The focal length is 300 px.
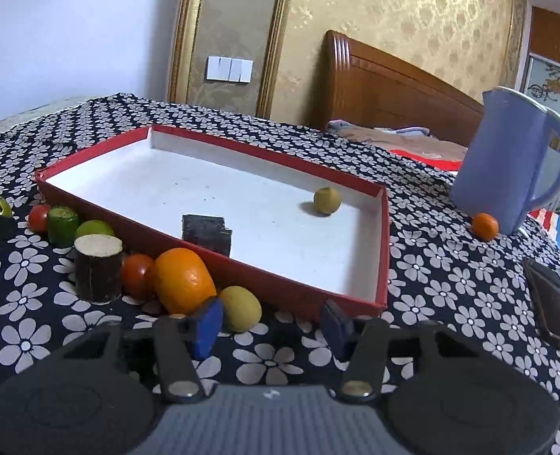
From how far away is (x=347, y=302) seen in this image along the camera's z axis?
0.168 metres

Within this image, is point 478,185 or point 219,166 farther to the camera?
point 478,185

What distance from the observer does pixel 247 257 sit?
0.748 ft

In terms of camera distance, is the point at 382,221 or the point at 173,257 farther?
the point at 382,221

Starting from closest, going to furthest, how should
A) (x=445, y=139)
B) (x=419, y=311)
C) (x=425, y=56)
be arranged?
(x=419, y=311) < (x=425, y=56) < (x=445, y=139)

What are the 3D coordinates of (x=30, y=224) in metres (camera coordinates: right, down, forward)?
(-0.222, -0.004, 0.194)

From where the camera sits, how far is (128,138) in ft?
1.097

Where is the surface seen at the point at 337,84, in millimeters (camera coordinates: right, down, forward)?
(246, -610, 1144)

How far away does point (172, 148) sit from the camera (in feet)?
1.220

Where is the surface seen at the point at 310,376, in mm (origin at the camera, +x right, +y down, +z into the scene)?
(17, 81, 147)

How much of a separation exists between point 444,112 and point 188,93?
4.993 feet

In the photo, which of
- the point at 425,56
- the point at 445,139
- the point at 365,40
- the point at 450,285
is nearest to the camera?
the point at 450,285

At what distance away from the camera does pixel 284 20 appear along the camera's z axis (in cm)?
95.0

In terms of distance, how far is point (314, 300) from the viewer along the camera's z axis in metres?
0.173

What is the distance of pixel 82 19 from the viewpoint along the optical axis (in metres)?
0.669

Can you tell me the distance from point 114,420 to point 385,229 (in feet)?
0.788

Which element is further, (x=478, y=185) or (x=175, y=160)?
(x=478, y=185)

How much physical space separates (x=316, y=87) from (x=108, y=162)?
113.8cm

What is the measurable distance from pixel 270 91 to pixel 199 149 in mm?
867

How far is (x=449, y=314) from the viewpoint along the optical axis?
0.212 metres

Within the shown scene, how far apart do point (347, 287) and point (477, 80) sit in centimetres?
243.3

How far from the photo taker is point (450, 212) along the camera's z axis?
0.407 m

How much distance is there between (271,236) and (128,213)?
0.438 ft
